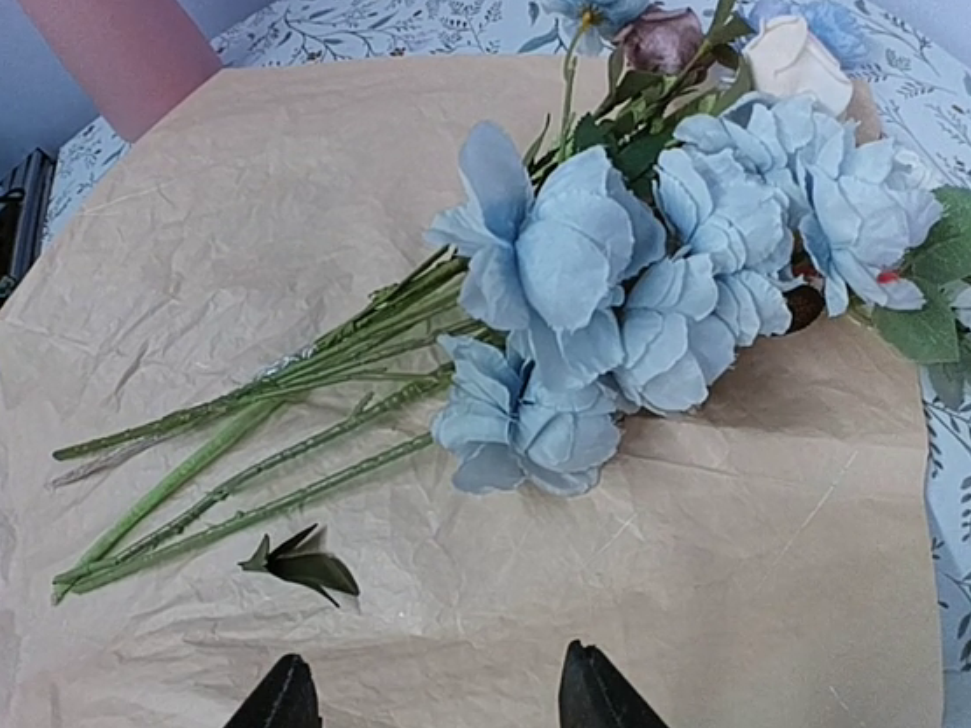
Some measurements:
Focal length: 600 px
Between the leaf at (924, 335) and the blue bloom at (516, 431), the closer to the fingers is the blue bloom.
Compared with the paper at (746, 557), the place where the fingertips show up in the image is lower.
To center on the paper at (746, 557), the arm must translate right.
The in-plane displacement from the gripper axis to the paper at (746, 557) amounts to 110 millimeters to the right and 49 millimeters down.
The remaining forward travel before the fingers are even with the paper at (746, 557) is 76 millimeters.
